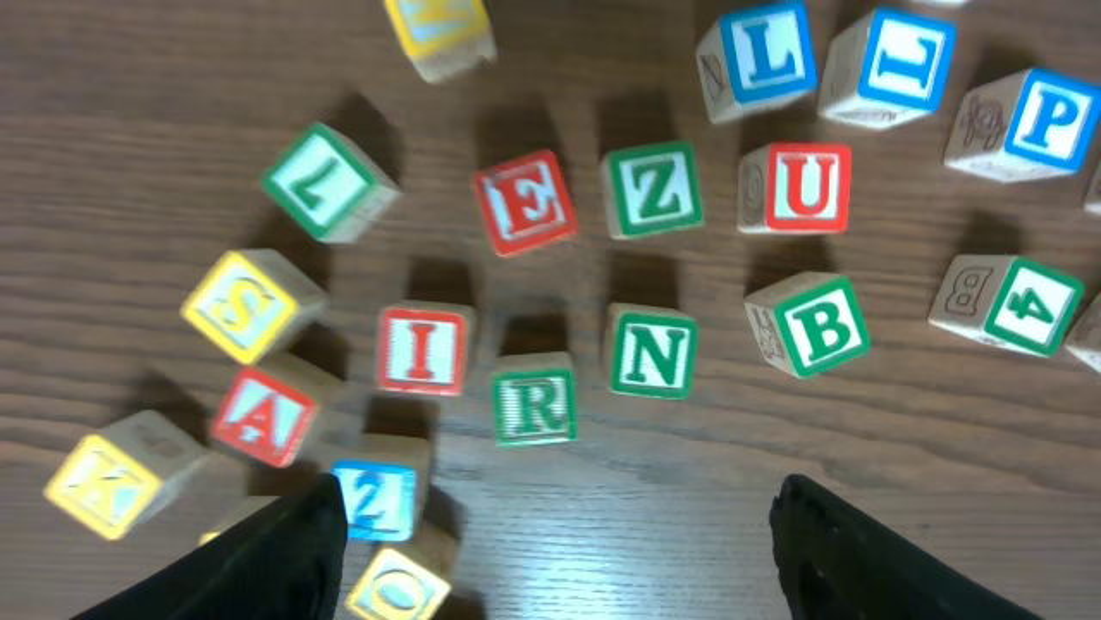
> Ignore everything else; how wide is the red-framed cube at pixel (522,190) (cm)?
3.0 cm
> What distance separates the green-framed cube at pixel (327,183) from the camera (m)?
0.190 m
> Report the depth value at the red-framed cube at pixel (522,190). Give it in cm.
19.2 cm
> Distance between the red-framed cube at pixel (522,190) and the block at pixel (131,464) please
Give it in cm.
17.1 cm
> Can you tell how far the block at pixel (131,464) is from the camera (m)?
0.199 m
